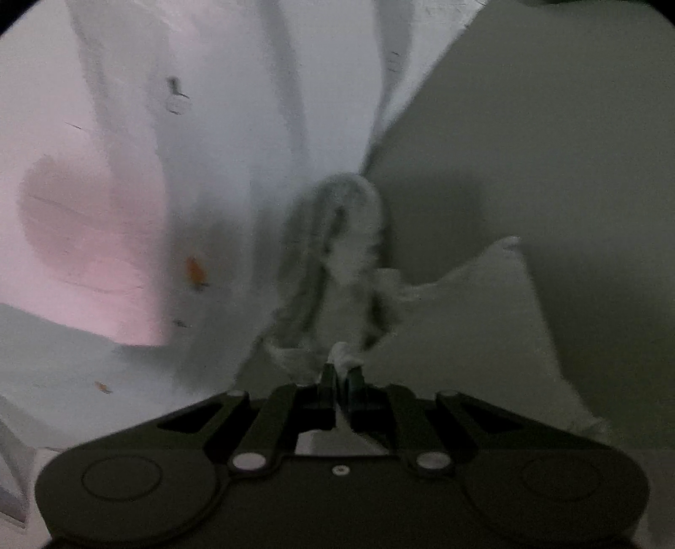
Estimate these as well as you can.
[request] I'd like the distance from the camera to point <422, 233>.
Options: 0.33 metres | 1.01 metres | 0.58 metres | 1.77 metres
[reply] 0.33 metres
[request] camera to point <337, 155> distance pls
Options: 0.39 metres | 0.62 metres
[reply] 0.39 metres
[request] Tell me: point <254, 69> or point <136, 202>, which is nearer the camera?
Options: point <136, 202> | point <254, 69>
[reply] point <254, 69>
